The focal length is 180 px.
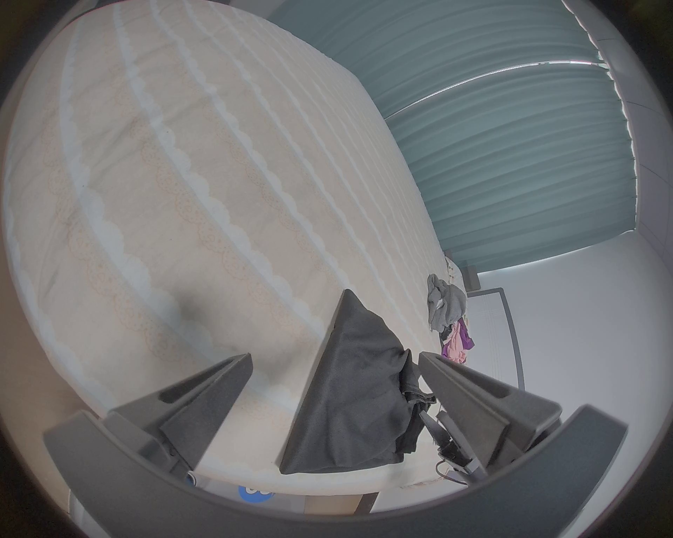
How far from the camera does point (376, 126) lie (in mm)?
682

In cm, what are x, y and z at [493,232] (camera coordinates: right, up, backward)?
(145.7, 34.6, -133.9)

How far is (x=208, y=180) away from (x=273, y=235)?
0.077 metres

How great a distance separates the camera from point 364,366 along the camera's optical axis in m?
0.199

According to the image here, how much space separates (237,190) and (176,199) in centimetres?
5.5

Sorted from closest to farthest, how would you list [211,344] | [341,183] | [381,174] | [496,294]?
[211,344] < [341,183] < [381,174] < [496,294]

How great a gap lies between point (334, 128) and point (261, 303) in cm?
37.1

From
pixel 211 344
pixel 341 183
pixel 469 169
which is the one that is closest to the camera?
pixel 211 344

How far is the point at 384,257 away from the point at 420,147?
140.5cm

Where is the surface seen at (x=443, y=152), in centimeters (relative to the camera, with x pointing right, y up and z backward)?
(85.1, 92.5, -115.7)

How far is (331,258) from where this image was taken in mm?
227

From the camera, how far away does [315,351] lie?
176mm

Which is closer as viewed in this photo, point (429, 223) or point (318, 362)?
point (318, 362)

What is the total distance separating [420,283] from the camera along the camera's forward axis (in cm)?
53.8

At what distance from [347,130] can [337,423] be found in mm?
543

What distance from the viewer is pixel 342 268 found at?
242mm

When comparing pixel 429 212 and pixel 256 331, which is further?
pixel 429 212

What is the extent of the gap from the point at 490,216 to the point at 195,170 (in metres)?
1.920

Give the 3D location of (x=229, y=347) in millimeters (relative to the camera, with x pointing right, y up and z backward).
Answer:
(-78, -57, -115)

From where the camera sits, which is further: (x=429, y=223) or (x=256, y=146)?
(x=429, y=223)

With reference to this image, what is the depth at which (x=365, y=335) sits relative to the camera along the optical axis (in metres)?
0.217

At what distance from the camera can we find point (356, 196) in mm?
318

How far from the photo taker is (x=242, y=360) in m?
0.080
